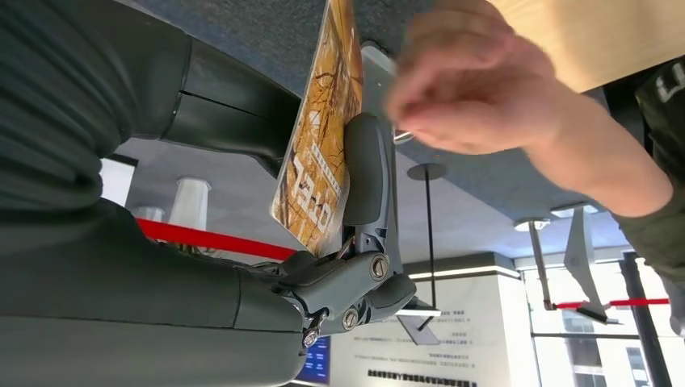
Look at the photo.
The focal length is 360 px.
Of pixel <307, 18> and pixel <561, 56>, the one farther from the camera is pixel <307, 18>.
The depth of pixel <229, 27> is 1.31 m.
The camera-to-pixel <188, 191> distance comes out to 2.37 m.
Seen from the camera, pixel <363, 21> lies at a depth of 1.27 m.
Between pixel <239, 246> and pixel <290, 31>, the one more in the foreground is pixel <239, 246>.
